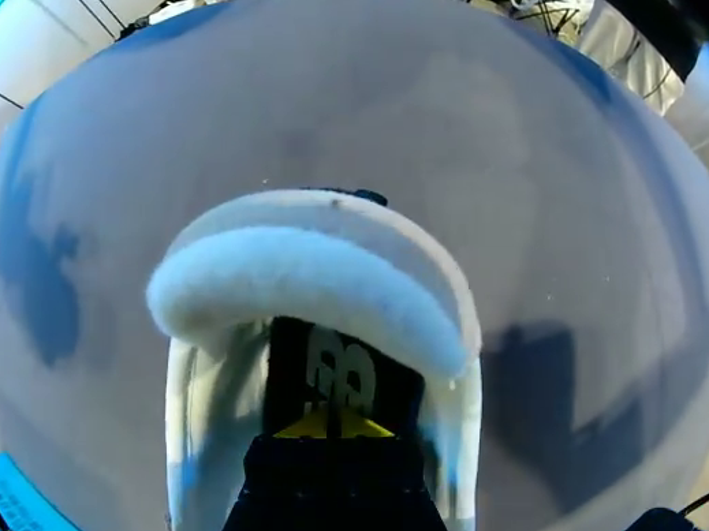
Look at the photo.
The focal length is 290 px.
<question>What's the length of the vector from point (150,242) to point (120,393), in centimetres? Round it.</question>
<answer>11</answer>
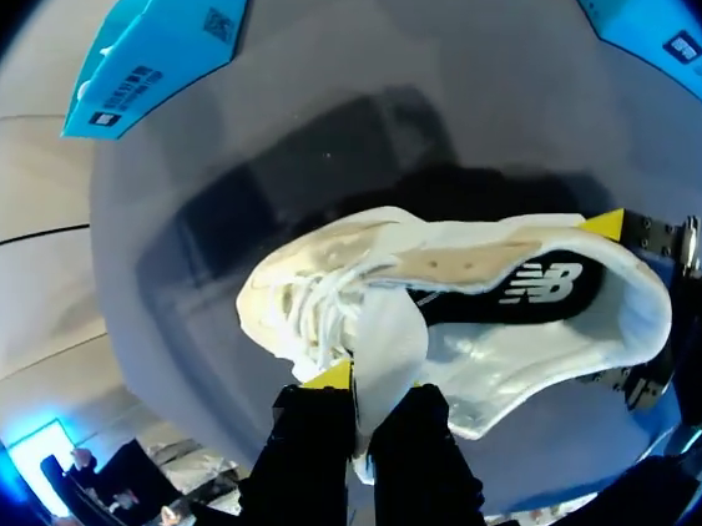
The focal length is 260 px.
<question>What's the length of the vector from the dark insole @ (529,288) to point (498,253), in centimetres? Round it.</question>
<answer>7</answer>
